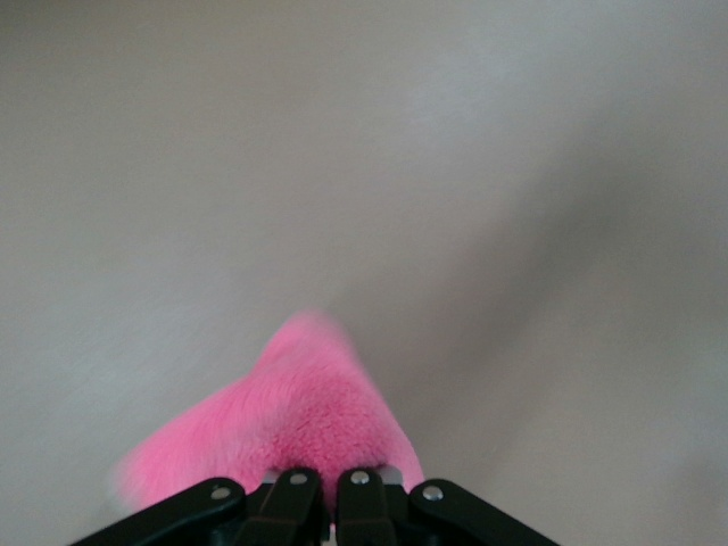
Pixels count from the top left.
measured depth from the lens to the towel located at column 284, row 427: 15.4 cm
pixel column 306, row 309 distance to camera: 36.4 cm
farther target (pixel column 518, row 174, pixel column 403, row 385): pixel column 518, row 174
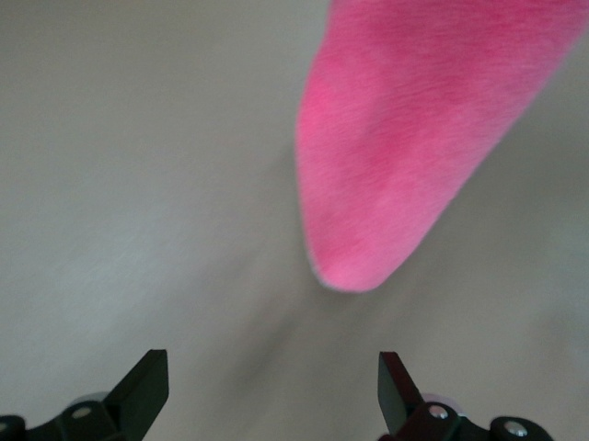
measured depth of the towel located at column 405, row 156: 17.1 cm
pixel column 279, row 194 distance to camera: 38.6 cm
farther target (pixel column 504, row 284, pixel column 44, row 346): pixel column 504, row 284
